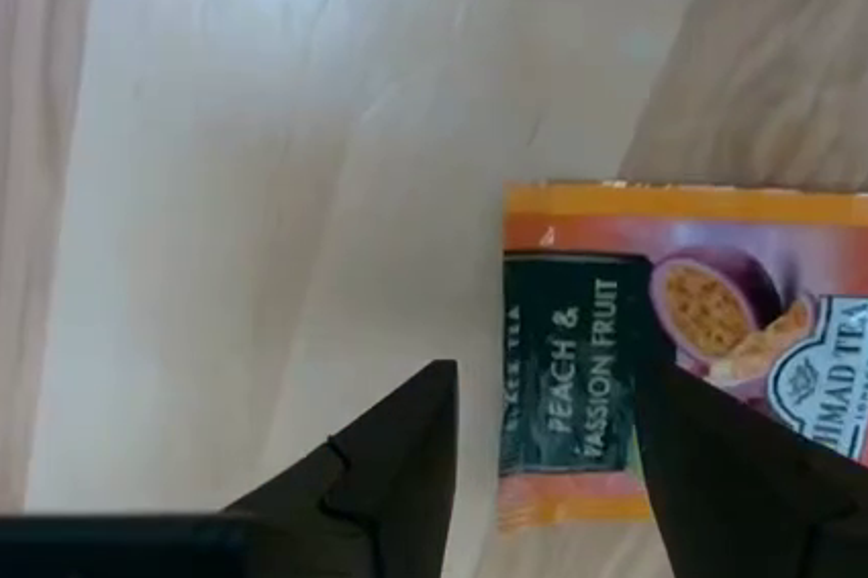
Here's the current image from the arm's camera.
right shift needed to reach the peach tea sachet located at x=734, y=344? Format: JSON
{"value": true}

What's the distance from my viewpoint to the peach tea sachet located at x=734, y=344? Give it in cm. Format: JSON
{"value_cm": 11.4}

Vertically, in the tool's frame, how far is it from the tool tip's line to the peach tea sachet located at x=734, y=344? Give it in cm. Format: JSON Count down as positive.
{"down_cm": -0.5}

